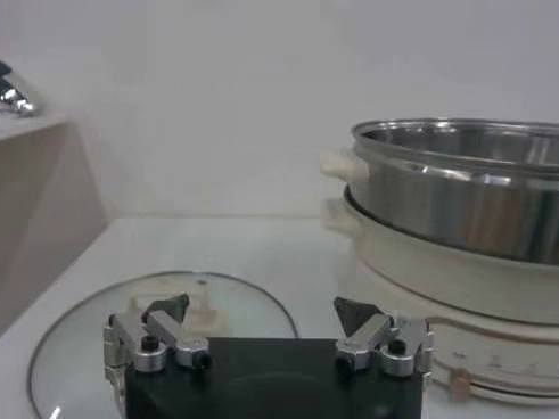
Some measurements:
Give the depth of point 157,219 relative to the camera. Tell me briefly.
Point 157,219 is at a depth of 72.4 centimetres.
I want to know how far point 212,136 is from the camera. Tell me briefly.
Point 212,136 sits 69.0 centimetres from the camera.
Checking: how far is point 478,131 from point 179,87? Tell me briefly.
The Euclidean distance from point 478,131 to point 179,87 measures 47.7 centimetres.
